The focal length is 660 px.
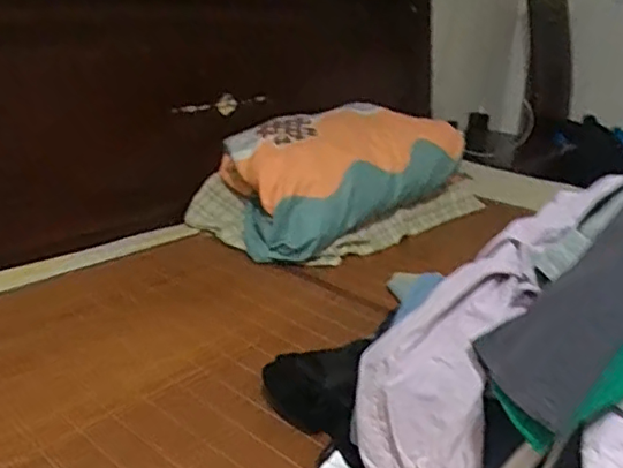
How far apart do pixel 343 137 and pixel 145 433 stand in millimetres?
745

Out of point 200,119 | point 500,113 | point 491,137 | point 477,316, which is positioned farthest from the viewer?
point 500,113

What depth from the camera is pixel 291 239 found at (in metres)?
1.259

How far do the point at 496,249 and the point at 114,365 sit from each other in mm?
566

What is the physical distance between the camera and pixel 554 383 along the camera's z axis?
484 millimetres

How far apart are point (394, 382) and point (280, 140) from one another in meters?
0.807

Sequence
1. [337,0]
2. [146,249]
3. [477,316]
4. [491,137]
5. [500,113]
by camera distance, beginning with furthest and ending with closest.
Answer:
[500,113]
[491,137]
[337,0]
[146,249]
[477,316]

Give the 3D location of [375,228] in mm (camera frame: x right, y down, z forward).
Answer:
(137, -11, 1415)

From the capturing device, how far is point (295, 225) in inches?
49.63

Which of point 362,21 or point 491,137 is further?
point 491,137

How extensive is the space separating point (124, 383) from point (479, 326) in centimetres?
51.4

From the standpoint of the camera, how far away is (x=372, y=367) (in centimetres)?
67.9

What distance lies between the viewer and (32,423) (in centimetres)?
82.1

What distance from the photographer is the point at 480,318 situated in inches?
23.88

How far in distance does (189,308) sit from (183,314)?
2.3cm

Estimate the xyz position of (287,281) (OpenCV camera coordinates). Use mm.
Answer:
(-44, 87, 1203)

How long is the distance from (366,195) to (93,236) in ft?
1.977

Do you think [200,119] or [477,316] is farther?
[200,119]

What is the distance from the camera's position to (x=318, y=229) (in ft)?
4.172

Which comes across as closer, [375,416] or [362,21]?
[375,416]

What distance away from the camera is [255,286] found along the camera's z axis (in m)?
1.176

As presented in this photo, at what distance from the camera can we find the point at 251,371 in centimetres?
92.4

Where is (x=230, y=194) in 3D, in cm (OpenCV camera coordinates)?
(-17.5, -8.6, 142.1)
